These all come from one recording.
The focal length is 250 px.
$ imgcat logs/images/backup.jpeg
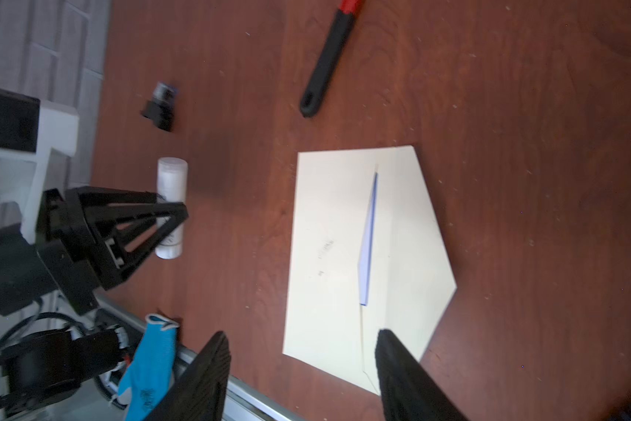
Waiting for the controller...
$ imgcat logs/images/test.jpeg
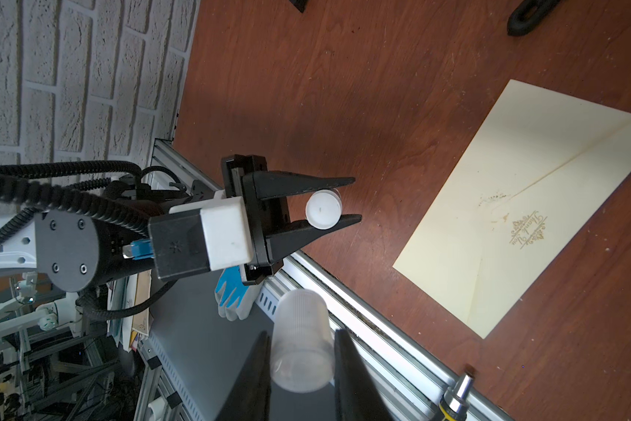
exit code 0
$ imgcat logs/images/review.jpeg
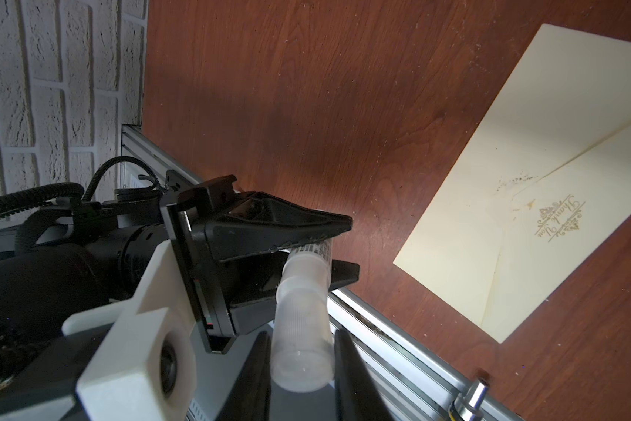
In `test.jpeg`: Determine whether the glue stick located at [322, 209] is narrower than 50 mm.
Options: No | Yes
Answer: Yes
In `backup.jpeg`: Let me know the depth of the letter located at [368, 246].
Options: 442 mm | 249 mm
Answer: 249 mm
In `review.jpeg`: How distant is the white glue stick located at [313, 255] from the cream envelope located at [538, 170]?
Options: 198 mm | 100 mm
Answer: 198 mm
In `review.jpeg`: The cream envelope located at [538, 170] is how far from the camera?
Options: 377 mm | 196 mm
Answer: 196 mm
